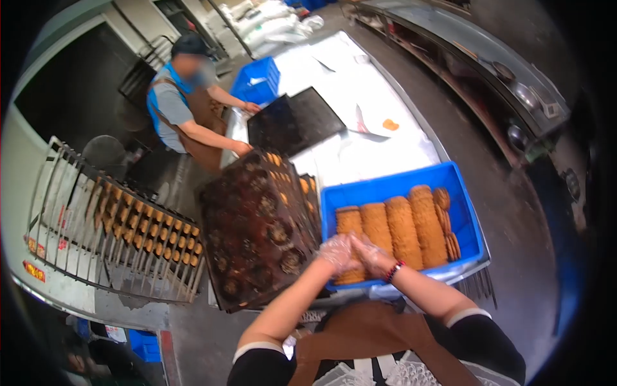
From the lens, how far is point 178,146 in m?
1.151

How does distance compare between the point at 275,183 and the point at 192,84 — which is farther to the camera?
the point at 192,84

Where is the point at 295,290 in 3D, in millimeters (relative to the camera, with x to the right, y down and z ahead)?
(-12, 244, 414)

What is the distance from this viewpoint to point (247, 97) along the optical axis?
139.3 centimetres

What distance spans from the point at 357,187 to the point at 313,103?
803 mm

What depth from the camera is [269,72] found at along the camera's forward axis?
1435 mm

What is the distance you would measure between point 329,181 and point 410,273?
0.579m

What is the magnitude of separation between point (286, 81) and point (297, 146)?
808 millimetres

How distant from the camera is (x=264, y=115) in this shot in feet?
4.550

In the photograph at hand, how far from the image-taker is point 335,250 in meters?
0.520

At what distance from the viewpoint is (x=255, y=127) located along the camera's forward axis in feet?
4.528

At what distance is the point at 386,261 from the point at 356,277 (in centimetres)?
12.0

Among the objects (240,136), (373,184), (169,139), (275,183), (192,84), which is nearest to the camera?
(373,184)

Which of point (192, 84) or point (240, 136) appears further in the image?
point (240, 136)

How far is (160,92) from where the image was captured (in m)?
0.754

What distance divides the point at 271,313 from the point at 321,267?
0.558 ft

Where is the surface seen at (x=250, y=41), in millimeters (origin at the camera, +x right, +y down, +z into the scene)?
(-581, -1684, 1812)

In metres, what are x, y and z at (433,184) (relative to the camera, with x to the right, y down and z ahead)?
(0.526, -0.002, 0.656)

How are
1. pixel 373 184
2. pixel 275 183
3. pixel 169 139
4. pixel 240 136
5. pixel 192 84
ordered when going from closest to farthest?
1. pixel 373 184
2. pixel 275 183
3. pixel 192 84
4. pixel 169 139
5. pixel 240 136

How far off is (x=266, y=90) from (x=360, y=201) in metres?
1.170

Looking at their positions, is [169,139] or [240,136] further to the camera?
[240,136]

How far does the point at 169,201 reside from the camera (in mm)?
2183

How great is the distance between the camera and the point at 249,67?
1.646m
